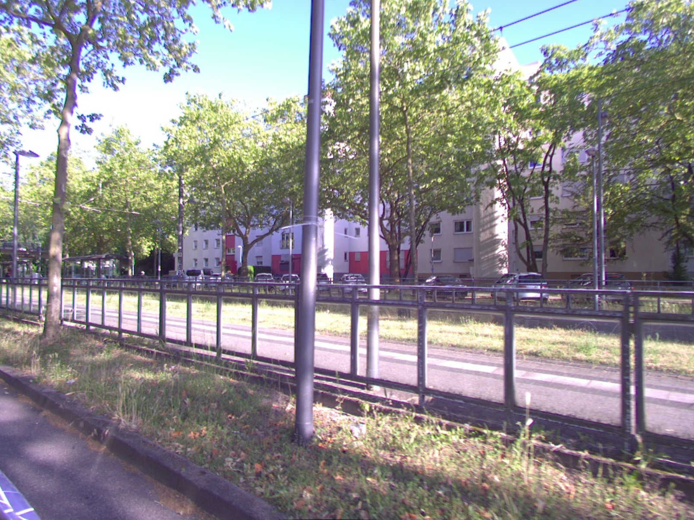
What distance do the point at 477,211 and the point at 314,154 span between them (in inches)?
1470

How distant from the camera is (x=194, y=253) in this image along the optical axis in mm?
66260

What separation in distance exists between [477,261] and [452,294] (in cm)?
2475

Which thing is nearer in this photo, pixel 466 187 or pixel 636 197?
pixel 466 187

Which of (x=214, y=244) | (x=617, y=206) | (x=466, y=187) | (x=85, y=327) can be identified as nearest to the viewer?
(x=85, y=327)

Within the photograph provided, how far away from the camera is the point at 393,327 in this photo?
10695 millimetres

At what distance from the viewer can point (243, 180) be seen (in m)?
27.8

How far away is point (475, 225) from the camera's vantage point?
3885cm

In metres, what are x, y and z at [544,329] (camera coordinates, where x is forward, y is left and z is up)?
(10.95, -4.91, -1.67)

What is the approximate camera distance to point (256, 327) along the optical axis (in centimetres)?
1064

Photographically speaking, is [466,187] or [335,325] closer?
[335,325]

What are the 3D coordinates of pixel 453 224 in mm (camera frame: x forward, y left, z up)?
(44110, -10723, 3532)

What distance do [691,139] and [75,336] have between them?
2493 centimetres

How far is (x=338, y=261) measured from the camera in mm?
48985

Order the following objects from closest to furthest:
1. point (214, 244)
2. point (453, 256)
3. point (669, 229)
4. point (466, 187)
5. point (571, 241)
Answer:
point (466, 187), point (669, 229), point (571, 241), point (453, 256), point (214, 244)

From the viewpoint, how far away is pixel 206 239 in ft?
213

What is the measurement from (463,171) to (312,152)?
17.8m

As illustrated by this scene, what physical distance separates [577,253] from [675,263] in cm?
716

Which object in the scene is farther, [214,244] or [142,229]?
[214,244]

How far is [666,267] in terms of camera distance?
3458cm

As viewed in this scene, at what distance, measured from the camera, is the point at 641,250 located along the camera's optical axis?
35.5 m

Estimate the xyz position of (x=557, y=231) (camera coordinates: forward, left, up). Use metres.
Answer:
(38.84, -18.53, 2.47)

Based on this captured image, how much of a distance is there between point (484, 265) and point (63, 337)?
35134mm
